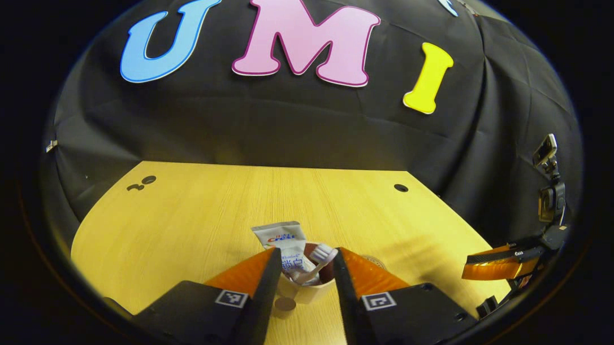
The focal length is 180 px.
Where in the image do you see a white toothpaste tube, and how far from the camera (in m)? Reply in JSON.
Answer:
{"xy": [280, 238], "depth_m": 0.161}

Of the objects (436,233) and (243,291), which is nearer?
(243,291)

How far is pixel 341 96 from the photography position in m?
0.45

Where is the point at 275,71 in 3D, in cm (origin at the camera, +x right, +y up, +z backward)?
(-8.0, 28.6, -38.5)

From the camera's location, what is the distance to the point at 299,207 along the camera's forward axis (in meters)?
0.41

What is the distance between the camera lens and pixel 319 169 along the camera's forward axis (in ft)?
1.94

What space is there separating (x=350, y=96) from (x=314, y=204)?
343mm

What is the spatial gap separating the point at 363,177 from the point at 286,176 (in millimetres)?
253

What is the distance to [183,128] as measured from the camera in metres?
0.44

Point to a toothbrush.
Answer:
(323,254)

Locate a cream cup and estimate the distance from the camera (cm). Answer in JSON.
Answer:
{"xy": [305, 289], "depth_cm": 15.5}

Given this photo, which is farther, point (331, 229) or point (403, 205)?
point (403, 205)

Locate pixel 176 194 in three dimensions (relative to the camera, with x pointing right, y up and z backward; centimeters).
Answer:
(-33.6, -6.4, -37.3)

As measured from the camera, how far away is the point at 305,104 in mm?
455

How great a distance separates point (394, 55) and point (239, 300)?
2.072 feet

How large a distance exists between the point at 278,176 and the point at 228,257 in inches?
12.34

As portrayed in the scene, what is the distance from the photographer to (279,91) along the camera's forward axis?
42.4cm

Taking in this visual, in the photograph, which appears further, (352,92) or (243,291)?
(352,92)

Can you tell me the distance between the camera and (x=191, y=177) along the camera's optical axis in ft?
1.50

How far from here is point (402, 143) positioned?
1.843 feet
